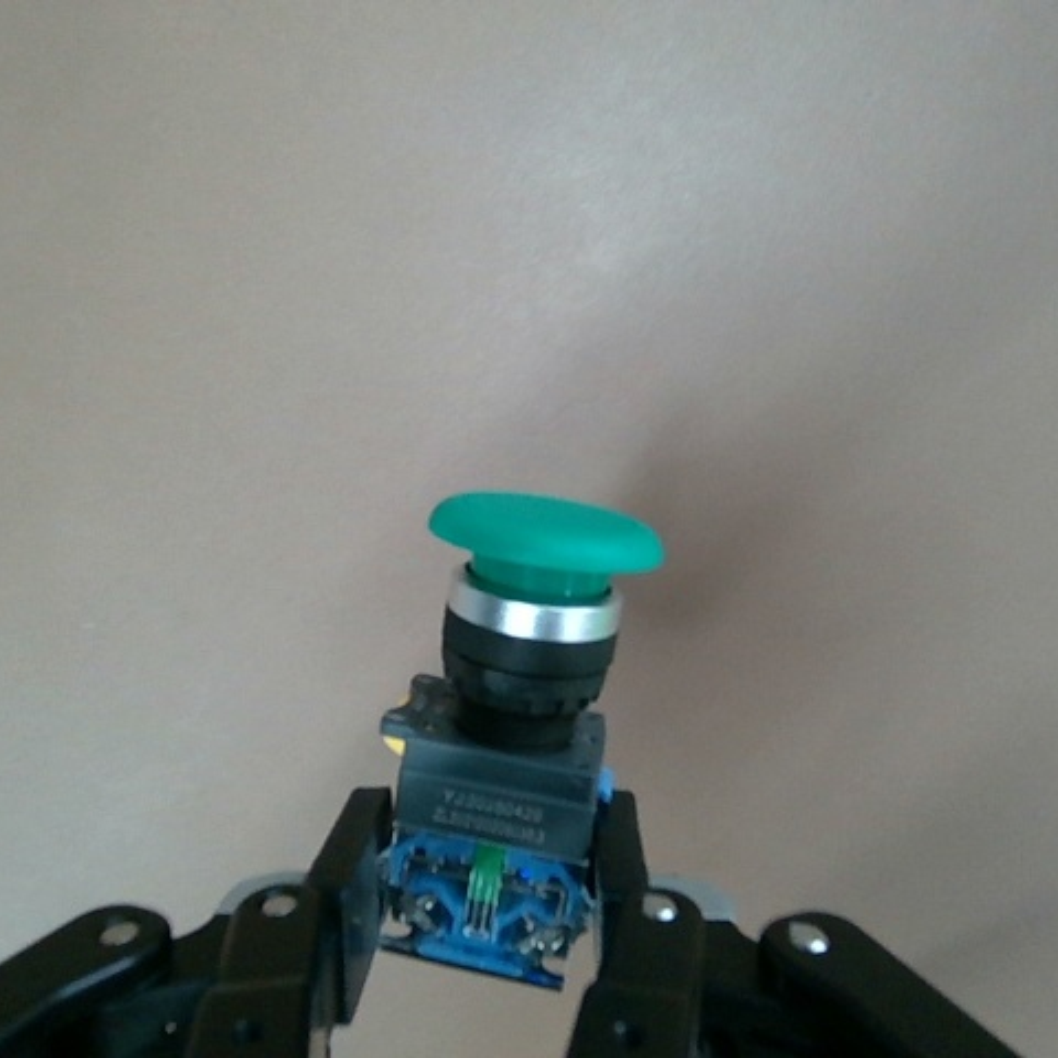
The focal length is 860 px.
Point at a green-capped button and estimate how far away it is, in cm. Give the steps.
Location: (543, 549)
Edges: (440, 536), (659, 563)
Size in the image = √((659 - 440)² + (563 - 536)²) = 221 px
True size ≈ 3.7 cm
Distance from the camera = focal length × true size / size in the image = 860 × 3.7 / 221 = 14.4 cm
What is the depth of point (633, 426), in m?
0.309
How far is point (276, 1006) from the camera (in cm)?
9.2
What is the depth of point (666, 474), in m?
0.312
